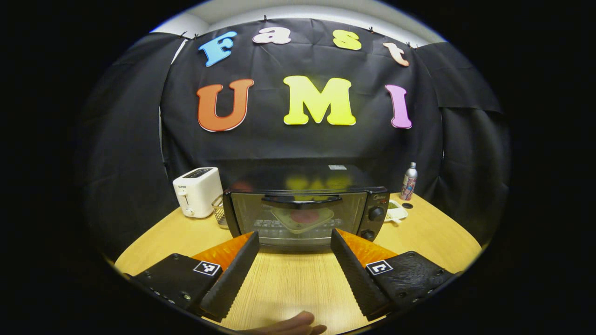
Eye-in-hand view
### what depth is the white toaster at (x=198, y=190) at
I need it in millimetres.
About 395 millimetres

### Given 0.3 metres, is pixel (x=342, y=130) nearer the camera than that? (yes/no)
No

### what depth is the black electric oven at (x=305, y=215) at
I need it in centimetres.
About 27.1 centimetres

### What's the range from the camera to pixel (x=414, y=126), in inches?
About 26.6 inches

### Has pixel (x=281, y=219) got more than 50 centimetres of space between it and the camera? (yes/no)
No

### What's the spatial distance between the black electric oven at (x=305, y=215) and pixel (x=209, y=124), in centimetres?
About 66.6 centimetres

